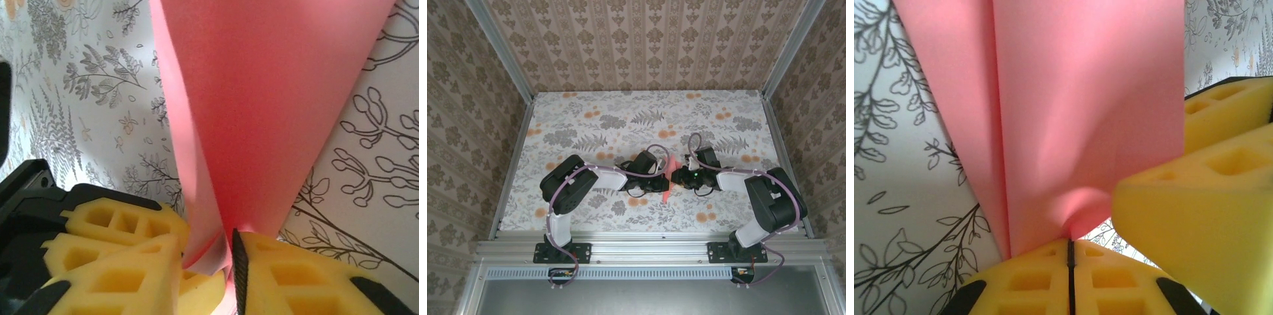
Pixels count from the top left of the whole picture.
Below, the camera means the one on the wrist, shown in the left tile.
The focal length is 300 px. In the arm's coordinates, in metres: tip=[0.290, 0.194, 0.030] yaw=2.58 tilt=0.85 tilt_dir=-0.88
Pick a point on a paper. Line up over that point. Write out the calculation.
Paper: at (263, 65)
Where the gripper would land: (208, 245)
Gap right in the picture ≈ 0.014 m
Gap up in the picture ≈ 0.055 m
Picture right, in the arm's axes = (cos(yaw), sin(yaw)) = (cos(2.58), sin(2.58)) = (-0.846, 0.533)
Picture up, in the arm's axes = (-sin(yaw), cos(yaw)) = (-0.533, -0.846)
Move = gap right × picture right + gap up × picture up = 0.014 × (-0.846, 0.533) + 0.055 × (-0.533, -0.846) = (-0.041, -0.039) m
Goal = tip + move = (0.290, 0.194) + (-0.041, -0.039) = (0.249, 0.155) m
Distance to move = √((-0.041)² + (-0.039)²) = 0.057 m
Lined up before the move (within 0.02 m)? 0.057 ≥ 0.02, so no
